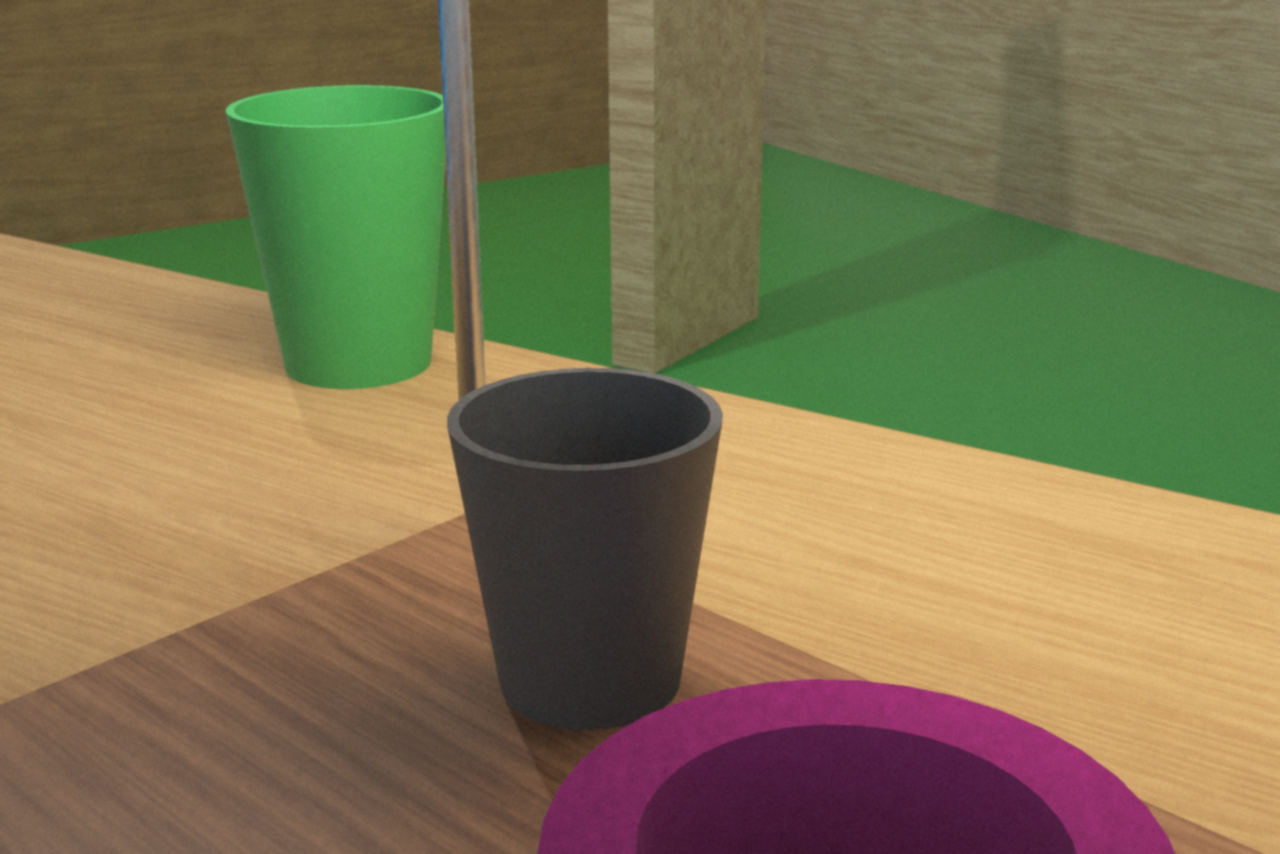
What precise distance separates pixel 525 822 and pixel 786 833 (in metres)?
0.070

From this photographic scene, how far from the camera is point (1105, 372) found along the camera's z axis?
258.4 centimetres

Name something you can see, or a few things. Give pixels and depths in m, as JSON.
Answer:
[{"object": "cup", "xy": [346, 226], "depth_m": 0.622}]

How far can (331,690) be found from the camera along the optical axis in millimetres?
412

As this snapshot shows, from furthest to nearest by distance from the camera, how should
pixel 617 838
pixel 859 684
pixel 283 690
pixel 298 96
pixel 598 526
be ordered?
pixel 298 96 → pixel 283 690 → pixel 598 526 → pixel 859 684 → pixel 617 838

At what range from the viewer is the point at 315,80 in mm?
3524

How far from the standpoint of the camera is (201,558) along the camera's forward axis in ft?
1.686

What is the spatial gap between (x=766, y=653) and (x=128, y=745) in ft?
0.544

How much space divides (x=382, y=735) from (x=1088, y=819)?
182 millimetres

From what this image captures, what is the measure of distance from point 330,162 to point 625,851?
39.6 cm

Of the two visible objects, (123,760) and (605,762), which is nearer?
(605,762)

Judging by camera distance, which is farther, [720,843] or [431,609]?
[431,609]

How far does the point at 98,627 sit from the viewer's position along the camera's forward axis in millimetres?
472

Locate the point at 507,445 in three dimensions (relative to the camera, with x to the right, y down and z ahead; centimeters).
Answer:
(-3.4, 0.5, 41.2)

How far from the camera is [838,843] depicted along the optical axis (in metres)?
0.320

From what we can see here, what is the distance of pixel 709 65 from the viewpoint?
2530mm

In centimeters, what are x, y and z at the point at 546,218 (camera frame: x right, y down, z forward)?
(-20.8, -46.3, 351.5)

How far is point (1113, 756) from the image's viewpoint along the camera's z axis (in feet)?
1.335
